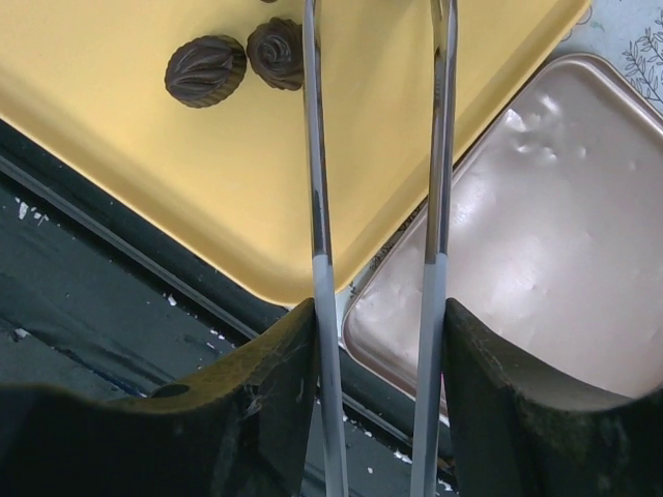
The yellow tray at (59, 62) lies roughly 17.8 centimetres from the fingertips.
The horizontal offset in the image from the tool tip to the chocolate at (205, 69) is 7.2 centimetres to the left.
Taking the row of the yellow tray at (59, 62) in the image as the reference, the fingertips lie below it.
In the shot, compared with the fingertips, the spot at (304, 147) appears higher.
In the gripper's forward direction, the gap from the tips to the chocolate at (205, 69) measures 9.4 centimetres.
